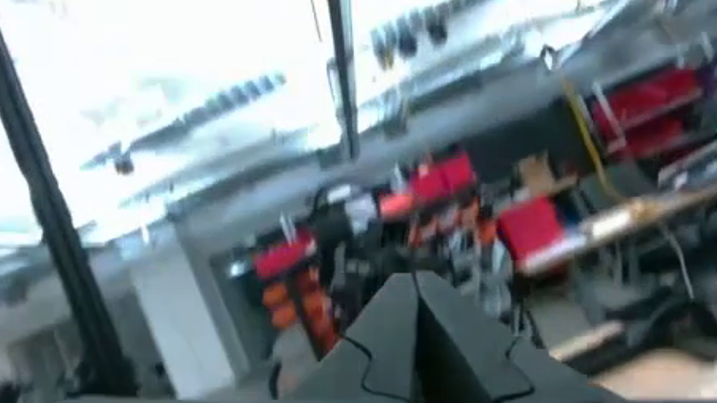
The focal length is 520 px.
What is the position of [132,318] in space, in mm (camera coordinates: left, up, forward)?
(2086, -1077, 4725)

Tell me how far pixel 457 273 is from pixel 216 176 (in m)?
3.157

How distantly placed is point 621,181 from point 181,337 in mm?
3863

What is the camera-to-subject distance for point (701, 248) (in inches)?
102.31

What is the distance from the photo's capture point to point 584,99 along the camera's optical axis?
186.40 inches

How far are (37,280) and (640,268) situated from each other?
4.587 m

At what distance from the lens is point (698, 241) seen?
8.672ft

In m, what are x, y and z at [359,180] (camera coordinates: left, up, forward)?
(-0.008, 0.198, 4.781)

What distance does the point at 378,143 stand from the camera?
4787 millimetres

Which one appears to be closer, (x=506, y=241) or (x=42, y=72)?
(x=506, y=241)

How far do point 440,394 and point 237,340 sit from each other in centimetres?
493.2

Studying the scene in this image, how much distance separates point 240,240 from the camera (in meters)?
4.812

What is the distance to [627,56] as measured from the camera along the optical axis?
482.1cm

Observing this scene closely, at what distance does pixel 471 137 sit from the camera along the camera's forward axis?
15.681ft

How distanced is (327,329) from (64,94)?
2.456 m

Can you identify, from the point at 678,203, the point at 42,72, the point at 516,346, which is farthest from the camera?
the point at 42,72

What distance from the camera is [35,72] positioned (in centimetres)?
322.6

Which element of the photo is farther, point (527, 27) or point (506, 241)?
point (527, 27)

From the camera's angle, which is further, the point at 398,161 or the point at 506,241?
the point at 398,161

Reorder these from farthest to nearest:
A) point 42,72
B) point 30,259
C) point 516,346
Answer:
1. point 30,259
2. point 42,72
3. point 516,346

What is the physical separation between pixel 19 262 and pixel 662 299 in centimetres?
478.3

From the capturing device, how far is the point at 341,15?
9.048ft

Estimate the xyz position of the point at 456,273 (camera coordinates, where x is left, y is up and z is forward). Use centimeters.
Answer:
(-43.0, -31.8, 226.1)
